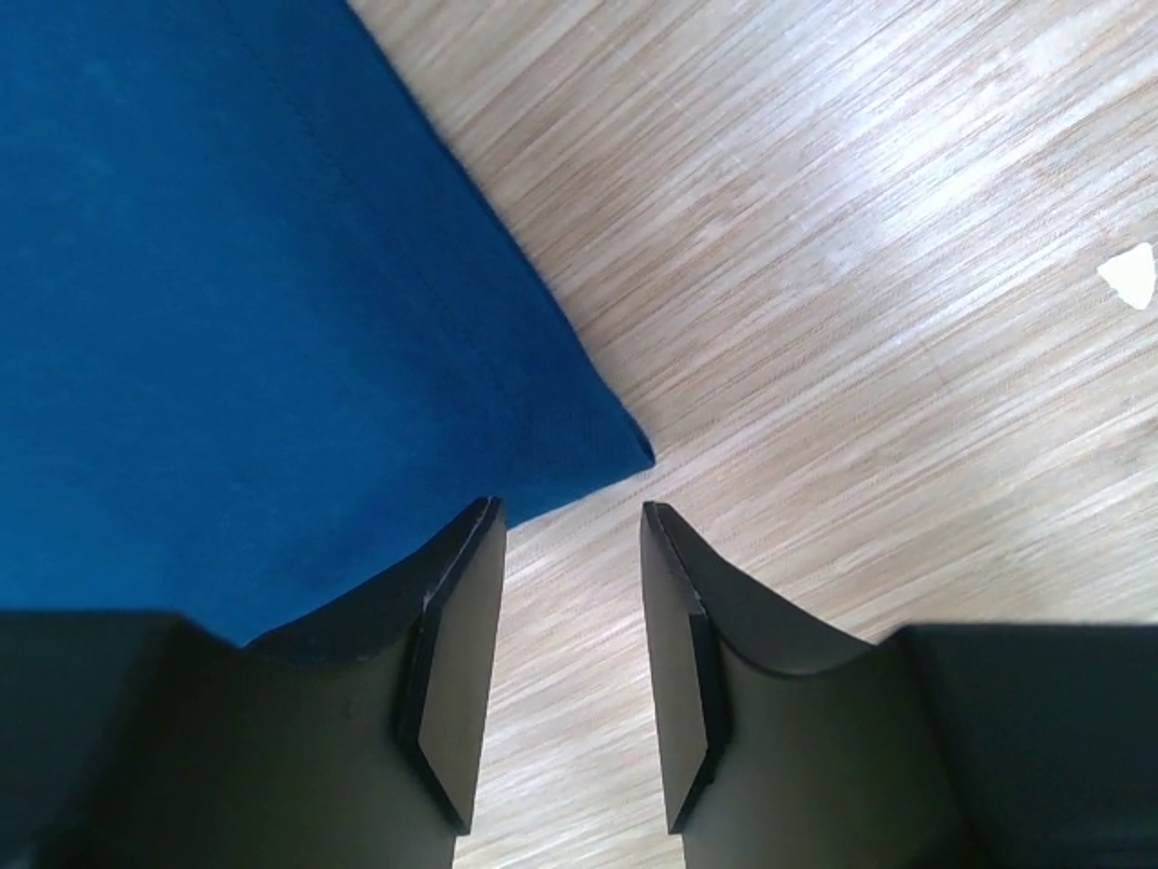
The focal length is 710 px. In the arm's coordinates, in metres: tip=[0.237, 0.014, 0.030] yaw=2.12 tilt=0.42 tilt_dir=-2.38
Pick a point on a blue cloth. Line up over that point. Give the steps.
Blue cloth: at (283, 344)
Where the gripper would land: (579, 467)
Offset right in the image: about -0.067 m
Offset up in the image: about 0.030 m
Image right, in the arm's axes = (cos(yaw), sin(yaw)) = (cos(2.12), sin(2.12)) = (-0.522, 0.853)
Image up, in the arm's axes = (-sin(yaw), cos(yaw)) = (-0.853, -0.522)
Move = offset right * image right + offset up * image up = -0.067 * (-0.522, 0.853) + 0.030 * (-0.853, -0.522) = (0.009, -0.073) m
Target = tip + move = (0.237, 0.014) + (0.009, -0.073) = (0.246, -0.059) m
Length of the move = sqrt(0.009^2 + (-0.073)^2) = 0.074 m
Already lined up (within 0.02 m)? 0.074 >= 0.02, so no
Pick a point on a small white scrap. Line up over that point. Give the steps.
Small white scrap: at (1128, 272)
Where the gripper would land: (579, 467)
Offset right in the image: about 0.109 m
Offset up in the image: about 0.049 m
Image right, in the arm's axes = (cos(yaw), sin(yaw)) = (cos(2.12), sin(2.12)) = (-0.522, 0.853)
Image up, in the arm's axes = (-sin(yaw), cos(yaw)) = (-0.853, -0.522)
Move = offset right * image right + offset up * image up = 0.109 * (-0.522, 0.853) + 0.049 * (-0.853, -0.522) = (-0.099, 0.067) m
Target = tip + move = (0.237, 0.014) + (-0.099, 0.067) = (0.138, 0.081) m
Length of the move = sqrt((-0.099)^2 + 0.067^2) = 0.120 m
Already lined up (within 0.02 m)? 0.120 >= 0.02, so no
